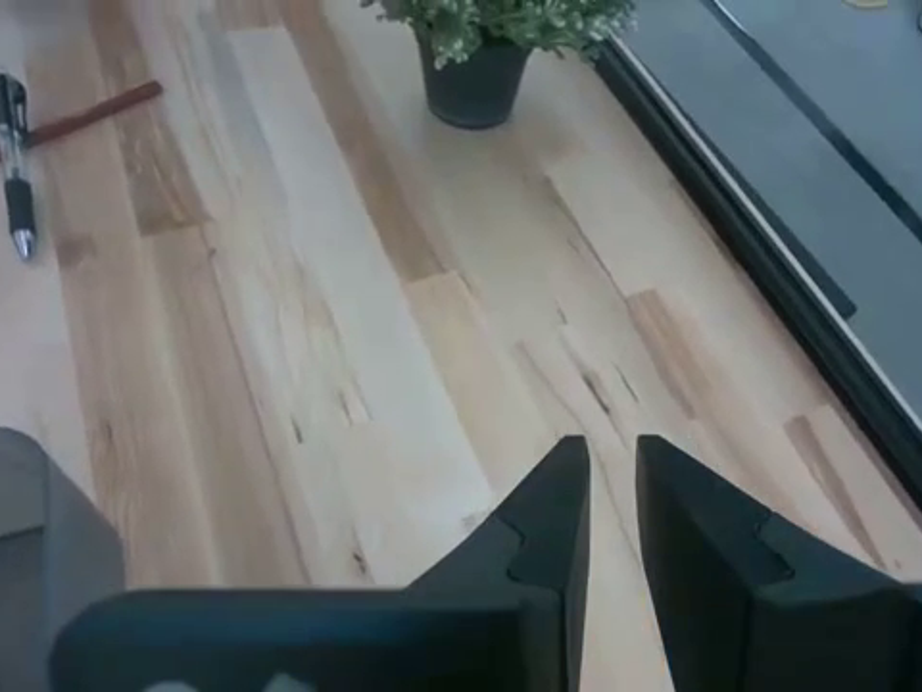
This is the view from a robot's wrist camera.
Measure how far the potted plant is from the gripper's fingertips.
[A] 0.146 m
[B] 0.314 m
B
